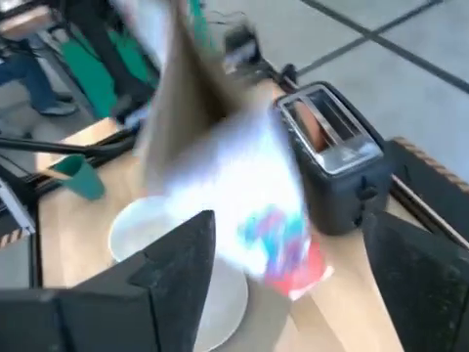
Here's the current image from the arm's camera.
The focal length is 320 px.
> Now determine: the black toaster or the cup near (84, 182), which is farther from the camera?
the cup
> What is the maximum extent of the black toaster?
27.2 cm
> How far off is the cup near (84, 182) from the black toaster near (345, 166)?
60.1 cm
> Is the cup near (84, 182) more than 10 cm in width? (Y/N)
N
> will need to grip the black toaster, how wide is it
13.6 cm
